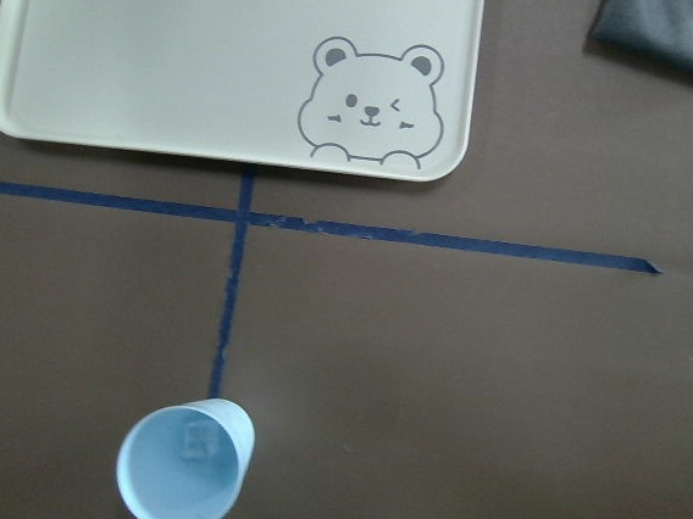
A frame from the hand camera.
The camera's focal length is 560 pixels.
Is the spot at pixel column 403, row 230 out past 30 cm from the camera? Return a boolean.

True

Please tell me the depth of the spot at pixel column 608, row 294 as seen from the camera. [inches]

16.5 in or so.

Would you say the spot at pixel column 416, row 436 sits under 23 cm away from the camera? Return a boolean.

False

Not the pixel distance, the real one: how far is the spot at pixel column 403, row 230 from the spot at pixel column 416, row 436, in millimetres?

approx 155 mm

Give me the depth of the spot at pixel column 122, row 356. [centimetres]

The spot at pixel column 122, row 356 sits about 43.8 cm away.

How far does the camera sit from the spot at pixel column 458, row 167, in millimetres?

About 432 mm.

